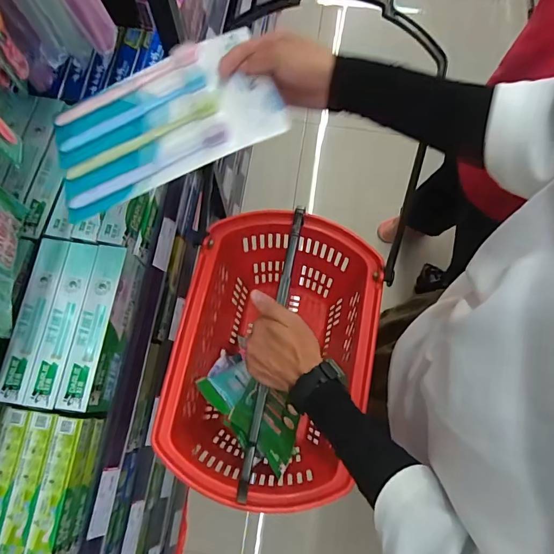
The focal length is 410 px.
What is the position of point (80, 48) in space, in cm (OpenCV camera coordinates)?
(-26.4, -30.7, 55.1)

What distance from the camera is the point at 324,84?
41.9cm

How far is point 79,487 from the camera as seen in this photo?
0.561m

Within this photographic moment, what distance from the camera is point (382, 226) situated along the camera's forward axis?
1.501 metres

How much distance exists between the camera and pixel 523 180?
407 millimetres

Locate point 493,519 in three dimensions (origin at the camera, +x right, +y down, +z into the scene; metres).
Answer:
(0.155, 0.173, 0.293)

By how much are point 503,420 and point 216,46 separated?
46.8 centimetres

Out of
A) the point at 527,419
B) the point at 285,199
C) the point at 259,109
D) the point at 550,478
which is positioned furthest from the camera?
the point at 285,199

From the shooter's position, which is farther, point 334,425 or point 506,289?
point 334,425

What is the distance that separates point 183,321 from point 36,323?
225 mm

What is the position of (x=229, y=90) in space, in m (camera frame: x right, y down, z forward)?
(-0.051, -0.200, 0.442)

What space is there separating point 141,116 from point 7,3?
0.238 m

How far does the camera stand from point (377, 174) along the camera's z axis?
1.475 metres

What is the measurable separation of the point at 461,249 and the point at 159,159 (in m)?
1.107

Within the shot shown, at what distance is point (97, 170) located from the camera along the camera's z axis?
452 millimetres

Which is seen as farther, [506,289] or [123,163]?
[123,163]

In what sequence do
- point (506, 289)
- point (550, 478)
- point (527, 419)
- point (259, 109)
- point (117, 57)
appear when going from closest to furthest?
point (550, 478)
point (527, 419)
point (506, 289)
point (259, 109)
point (117, 57)

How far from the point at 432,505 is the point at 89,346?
45.9cm

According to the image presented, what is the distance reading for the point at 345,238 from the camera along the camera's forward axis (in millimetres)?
717

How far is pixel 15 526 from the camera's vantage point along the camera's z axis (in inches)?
20.28

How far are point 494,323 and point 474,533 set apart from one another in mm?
162

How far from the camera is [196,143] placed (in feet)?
1.406
